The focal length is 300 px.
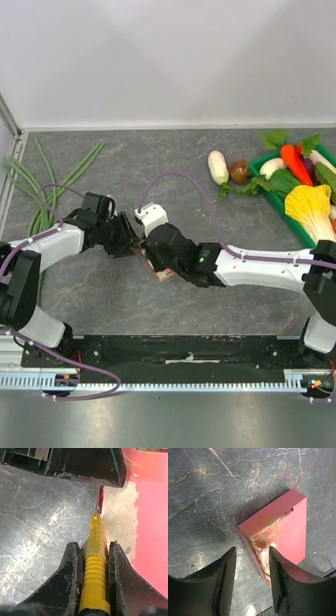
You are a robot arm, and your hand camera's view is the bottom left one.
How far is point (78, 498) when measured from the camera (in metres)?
0.243

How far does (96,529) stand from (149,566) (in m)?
0.068

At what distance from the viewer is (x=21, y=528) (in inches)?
9.84

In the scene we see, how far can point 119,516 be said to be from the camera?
0.212 meters

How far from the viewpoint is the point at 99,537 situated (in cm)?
15.0

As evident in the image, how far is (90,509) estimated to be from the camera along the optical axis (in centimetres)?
24.2

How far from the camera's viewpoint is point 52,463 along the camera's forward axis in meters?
0.133

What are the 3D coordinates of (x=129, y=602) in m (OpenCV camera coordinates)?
(0.013, 0.019, 0.083)

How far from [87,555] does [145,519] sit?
0.309 feet

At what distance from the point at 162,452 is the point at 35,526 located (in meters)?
0.117

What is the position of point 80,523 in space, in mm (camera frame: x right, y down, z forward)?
(-2, -7, 243)

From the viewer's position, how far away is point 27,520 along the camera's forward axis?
0.249m

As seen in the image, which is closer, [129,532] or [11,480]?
[129,532]

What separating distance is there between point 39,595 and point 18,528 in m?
0.168

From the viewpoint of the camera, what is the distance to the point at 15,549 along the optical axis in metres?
0.250

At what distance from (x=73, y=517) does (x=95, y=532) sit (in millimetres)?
89

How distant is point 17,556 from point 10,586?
0.084 feet

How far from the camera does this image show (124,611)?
2.91 inches

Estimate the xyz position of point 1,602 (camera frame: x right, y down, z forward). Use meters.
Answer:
(-0.068, 0.058, 0.252)
